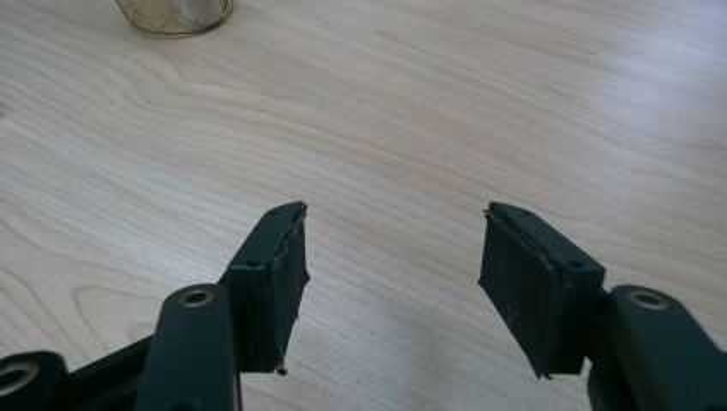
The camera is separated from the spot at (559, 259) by 7.2 cm.
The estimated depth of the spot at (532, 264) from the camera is 7.9 cm.
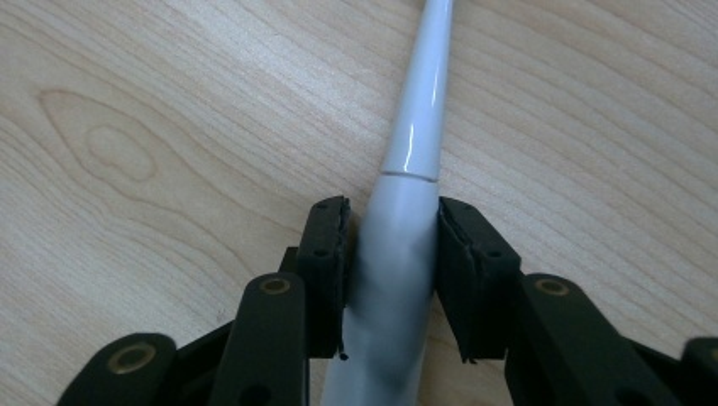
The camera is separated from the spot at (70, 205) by 11.5 cm.
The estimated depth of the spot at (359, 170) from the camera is 11.2 cm.
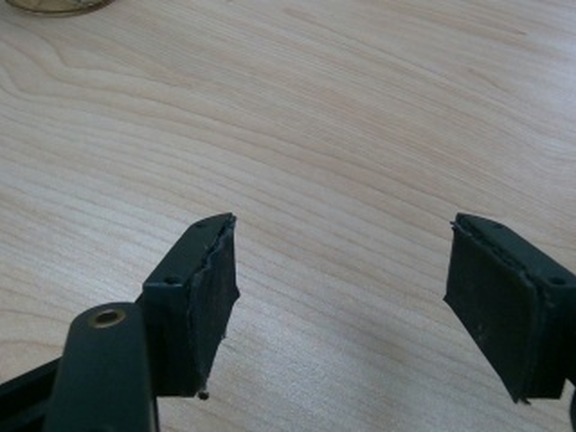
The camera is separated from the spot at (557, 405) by 11.2 cm.
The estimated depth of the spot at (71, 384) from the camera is 5.4 cm.
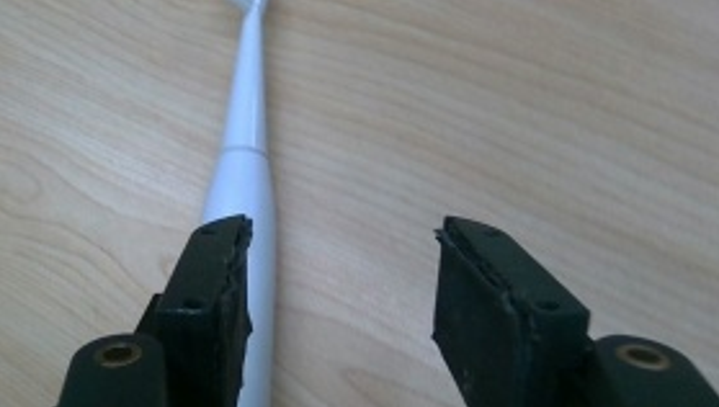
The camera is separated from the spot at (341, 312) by 17.1 cm.
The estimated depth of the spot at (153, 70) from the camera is 20.3 cm.
